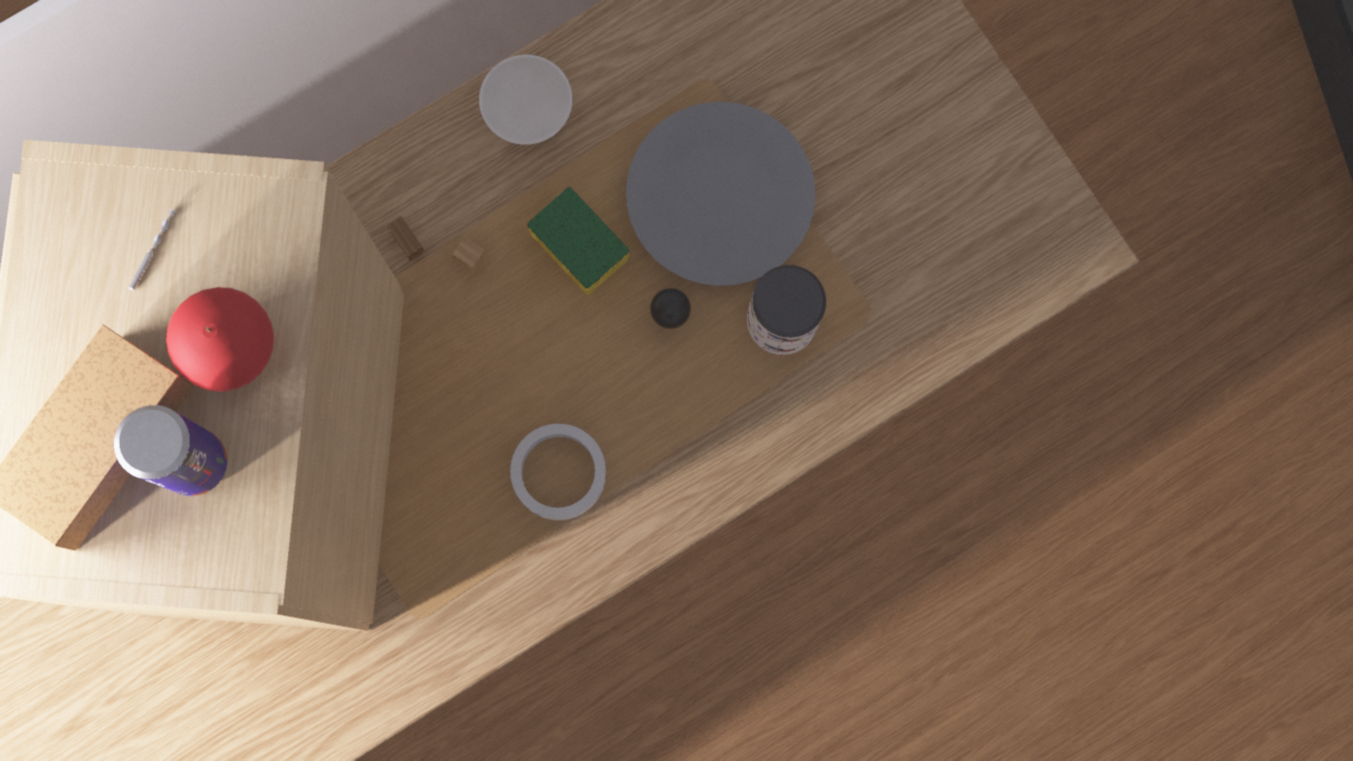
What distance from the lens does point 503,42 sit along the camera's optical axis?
271.5 cm

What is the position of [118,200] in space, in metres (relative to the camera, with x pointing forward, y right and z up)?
(1.525, -0.442, 0.143)

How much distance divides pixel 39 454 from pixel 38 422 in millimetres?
24

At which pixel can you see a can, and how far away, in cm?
(786, 309), 191.3 cm

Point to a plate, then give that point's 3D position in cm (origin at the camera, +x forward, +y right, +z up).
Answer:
(720,193), at (203.9, 4.7, 19.8)

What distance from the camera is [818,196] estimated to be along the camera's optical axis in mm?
2048

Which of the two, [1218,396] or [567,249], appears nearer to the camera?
[567,249]

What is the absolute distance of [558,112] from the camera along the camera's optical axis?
2.048m

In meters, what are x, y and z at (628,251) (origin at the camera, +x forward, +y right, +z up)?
(1.995, -0.050, 0.134)

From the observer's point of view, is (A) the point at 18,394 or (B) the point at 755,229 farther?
(B) the point at 755,229

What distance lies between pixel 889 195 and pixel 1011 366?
0.827 meters

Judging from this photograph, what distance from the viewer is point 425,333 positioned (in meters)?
2.015

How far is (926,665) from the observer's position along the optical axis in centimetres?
274.4

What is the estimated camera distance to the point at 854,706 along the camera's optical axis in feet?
8.969

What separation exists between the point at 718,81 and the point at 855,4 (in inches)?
6.79

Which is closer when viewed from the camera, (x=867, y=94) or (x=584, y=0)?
(x=867, y=94)

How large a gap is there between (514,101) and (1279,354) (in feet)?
4.369

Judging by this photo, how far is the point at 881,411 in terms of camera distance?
79.25 inches

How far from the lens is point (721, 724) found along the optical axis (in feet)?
8.946
